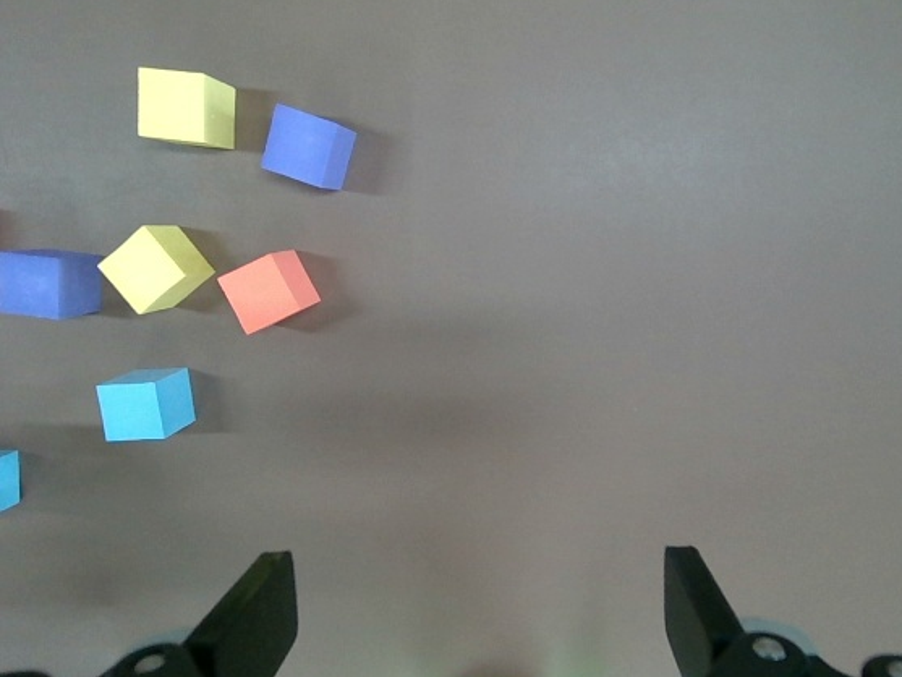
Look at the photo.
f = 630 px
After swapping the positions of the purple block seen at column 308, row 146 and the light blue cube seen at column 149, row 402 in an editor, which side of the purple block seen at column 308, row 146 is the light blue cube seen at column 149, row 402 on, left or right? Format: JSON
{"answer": "right"}
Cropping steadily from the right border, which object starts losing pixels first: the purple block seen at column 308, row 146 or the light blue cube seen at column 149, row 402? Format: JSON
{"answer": "the purple block"}
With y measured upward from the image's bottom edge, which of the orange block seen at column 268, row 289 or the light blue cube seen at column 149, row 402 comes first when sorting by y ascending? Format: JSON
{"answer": "the light blue cube"}
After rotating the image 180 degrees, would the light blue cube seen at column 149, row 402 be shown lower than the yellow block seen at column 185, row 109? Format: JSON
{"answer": "no"}
